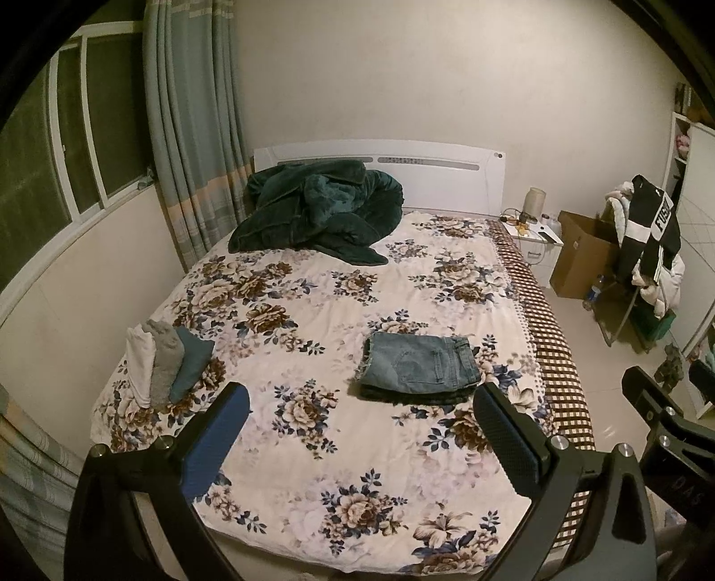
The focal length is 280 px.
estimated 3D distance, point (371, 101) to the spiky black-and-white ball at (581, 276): can't see any spiky black-and-white ball
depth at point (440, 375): 0.74 metres
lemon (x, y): not visible
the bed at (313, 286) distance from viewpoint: 1.20 metres
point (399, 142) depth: 1.71 metres
